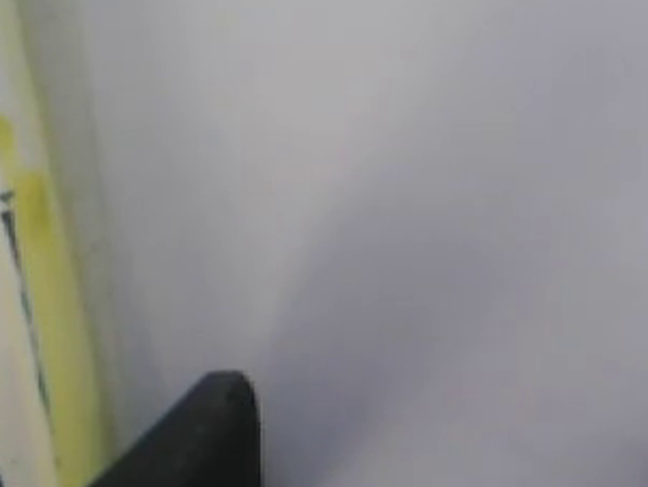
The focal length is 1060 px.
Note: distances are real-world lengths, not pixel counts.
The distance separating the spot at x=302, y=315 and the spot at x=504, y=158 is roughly 3.3 cm.
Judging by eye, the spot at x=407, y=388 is 13.4 cm from the camera.
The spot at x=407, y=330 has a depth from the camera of 13.5 cm.
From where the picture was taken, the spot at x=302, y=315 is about 13.6 cm away.
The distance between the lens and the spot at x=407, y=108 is 13.8 cm.
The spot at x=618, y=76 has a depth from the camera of 13.5 cm.
